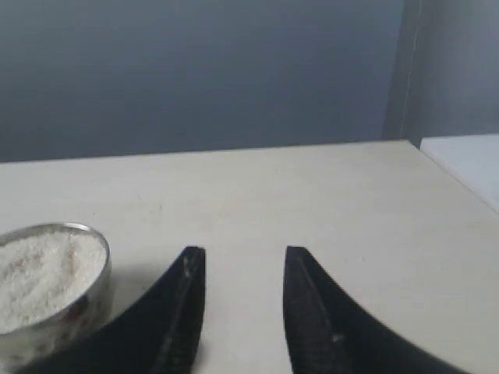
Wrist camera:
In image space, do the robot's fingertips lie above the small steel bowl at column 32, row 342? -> yes
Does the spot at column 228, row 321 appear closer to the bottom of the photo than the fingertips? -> yes
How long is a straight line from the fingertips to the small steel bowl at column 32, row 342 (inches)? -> 9.6
